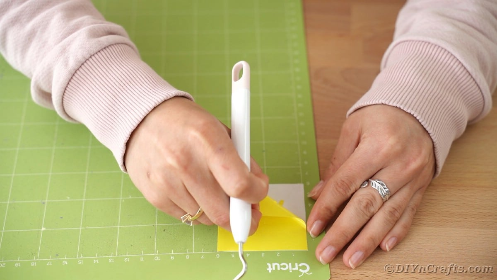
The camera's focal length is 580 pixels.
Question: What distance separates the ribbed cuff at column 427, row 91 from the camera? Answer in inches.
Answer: It's 16.5 inches away.

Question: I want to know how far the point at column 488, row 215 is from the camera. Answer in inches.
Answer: Somewhere near 16.7 inches.

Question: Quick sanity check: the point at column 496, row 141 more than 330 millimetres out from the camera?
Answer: yes

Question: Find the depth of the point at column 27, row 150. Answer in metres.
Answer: Approximately 0.461 metres.

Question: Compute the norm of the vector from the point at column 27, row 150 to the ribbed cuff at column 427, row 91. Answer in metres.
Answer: They're about 0.309 metres apart.

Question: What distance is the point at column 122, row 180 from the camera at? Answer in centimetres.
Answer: 44.7 centimetres from the camera.

